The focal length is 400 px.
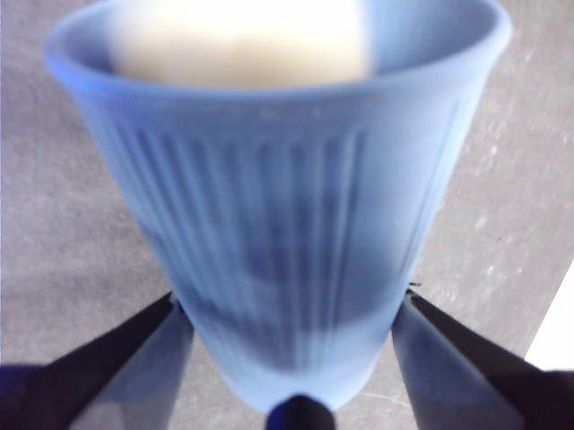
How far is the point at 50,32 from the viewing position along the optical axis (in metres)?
0.13

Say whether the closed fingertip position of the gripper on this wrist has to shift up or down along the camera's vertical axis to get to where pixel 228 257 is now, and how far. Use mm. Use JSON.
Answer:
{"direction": "up", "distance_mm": 18}

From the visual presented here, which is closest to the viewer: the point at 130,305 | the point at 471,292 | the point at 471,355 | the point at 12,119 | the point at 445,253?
the point at 471,355

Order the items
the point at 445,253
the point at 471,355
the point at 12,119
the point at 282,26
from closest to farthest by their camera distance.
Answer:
the point at 471,355 < the point at 282,26 < the point at 12,119 < the point at 445,253

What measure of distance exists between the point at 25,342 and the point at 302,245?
0.16 m

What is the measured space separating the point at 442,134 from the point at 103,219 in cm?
14.5

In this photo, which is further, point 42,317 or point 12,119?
point 42,317

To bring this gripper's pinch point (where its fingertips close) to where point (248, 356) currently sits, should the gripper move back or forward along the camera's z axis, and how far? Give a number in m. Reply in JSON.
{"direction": "back", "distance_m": 0.036}

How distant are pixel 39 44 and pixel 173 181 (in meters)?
0.10

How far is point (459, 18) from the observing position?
89mm

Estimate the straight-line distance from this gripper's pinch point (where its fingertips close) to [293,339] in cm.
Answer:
4.4

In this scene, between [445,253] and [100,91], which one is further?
[445,253]

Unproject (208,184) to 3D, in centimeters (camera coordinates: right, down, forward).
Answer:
(-1.3, -0.5, 6.2)

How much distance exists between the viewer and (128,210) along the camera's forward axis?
17.2 centimetres

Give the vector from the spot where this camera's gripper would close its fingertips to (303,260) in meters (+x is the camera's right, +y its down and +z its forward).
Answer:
(0.002, -0.018, -0.061)

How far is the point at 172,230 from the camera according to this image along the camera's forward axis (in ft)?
0.24

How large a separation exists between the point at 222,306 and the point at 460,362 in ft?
0.17

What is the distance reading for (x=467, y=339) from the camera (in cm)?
9.5

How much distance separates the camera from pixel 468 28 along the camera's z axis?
8.9 centimetres

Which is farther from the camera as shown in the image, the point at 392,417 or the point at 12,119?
the point at 392,417

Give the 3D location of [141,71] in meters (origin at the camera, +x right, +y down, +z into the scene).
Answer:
(-0.038, -0.035, 0.101)

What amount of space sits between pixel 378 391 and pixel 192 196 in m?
0.40

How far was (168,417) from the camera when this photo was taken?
107 millimetres

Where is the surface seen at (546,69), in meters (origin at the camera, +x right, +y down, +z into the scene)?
(0.212, -0.122, 0.341)

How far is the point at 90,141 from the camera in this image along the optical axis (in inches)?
5.99

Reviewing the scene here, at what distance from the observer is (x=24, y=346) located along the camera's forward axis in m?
0.17
